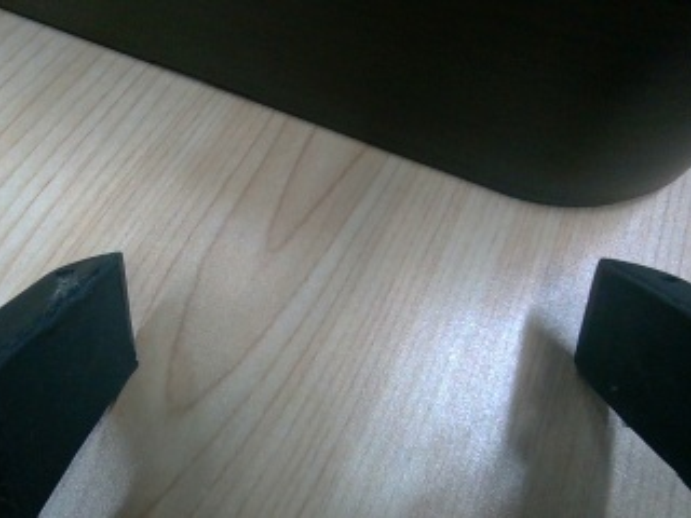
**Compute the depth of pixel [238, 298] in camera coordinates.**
Approx. 9.9 centimeters.

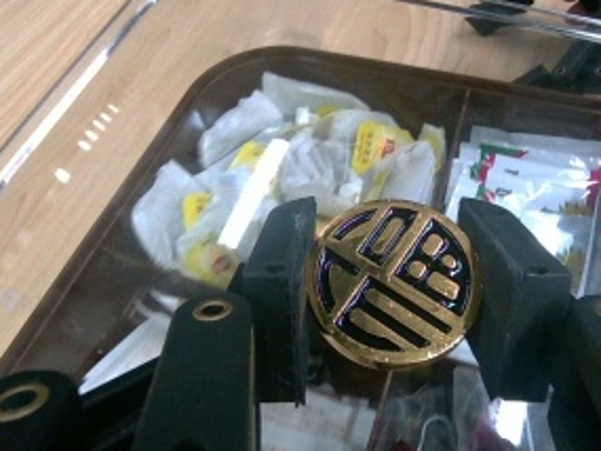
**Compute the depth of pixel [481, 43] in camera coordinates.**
Approx. 30.3 centimeters.

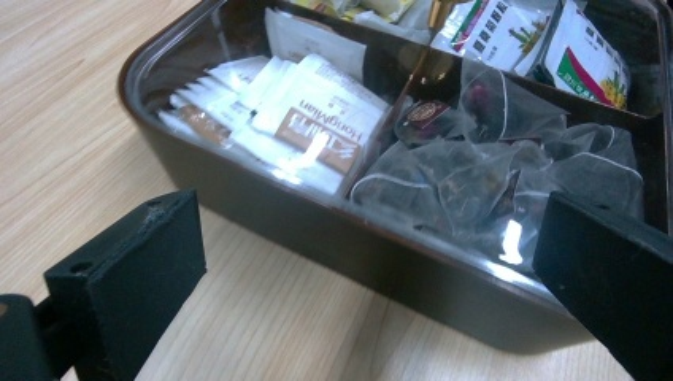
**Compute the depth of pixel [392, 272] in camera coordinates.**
Approx. 14.3 centimeters.

